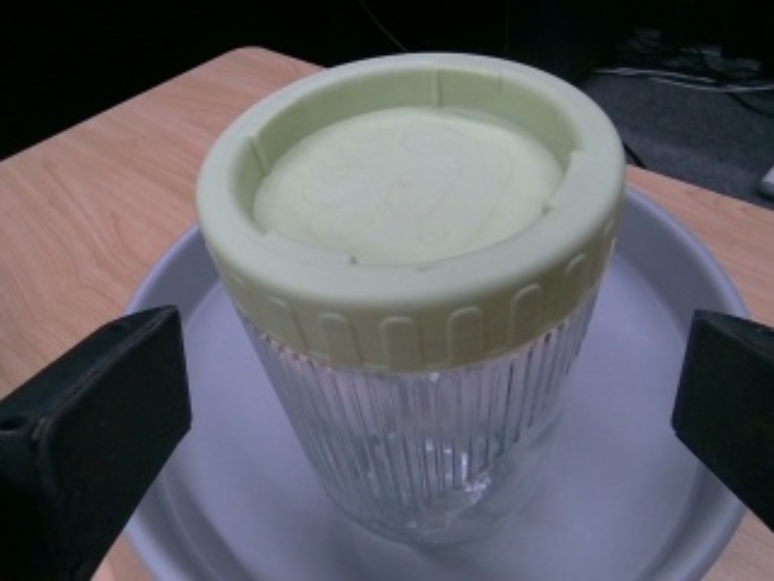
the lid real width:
69 mm.
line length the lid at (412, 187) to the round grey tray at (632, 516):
148 mm.
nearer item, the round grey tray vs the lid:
The lid.
